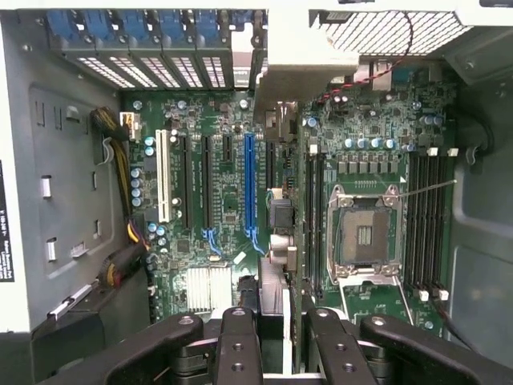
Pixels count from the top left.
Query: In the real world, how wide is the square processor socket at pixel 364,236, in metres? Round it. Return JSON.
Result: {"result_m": 0.05}
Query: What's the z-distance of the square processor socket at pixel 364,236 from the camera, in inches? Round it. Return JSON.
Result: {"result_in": 13}
